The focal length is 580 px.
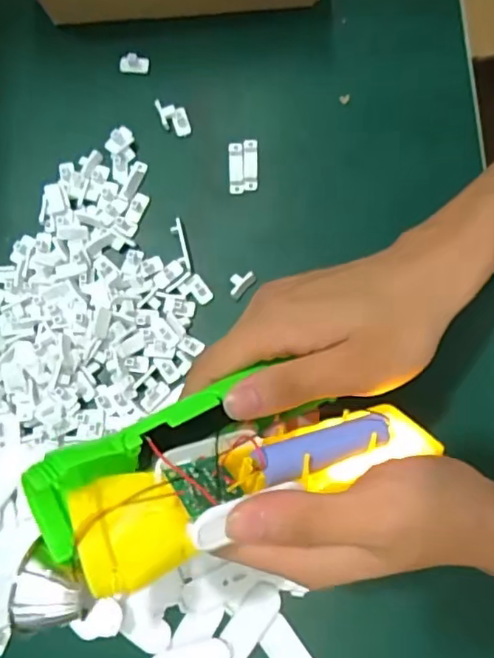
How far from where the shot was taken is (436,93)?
16.33 inches

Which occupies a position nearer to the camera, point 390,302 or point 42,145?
point 390,302

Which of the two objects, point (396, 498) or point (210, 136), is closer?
point (396, 498)

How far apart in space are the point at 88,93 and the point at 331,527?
1.141 feet

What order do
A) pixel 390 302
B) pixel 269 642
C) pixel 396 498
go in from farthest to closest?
1. pixel 269 642
2. pixel 390 302
3. pixel 396 498

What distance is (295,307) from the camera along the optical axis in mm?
267

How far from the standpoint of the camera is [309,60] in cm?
42.1

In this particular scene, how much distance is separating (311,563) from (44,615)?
11.2cm

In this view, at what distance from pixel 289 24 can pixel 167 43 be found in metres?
0.092

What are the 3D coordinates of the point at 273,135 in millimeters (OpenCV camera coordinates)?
(18, -136, 407)

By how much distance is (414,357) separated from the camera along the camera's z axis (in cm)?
27.1

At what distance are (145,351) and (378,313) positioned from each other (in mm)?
171

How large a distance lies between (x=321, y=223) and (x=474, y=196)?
0.365ft

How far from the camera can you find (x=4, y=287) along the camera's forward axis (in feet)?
1.276

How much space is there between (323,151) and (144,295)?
160mm

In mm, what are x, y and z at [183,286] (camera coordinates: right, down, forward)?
(-42, -28, 383)

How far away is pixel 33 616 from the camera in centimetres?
24.1

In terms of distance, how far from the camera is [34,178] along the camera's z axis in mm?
409

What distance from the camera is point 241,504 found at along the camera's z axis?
0.219m

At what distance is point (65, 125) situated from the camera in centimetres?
41.9

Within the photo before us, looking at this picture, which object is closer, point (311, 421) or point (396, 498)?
point (396, 498)

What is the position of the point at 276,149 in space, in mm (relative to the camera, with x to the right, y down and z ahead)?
(20, -125, 405)

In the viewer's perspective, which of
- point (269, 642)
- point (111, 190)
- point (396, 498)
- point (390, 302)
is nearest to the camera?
point (396, 498)
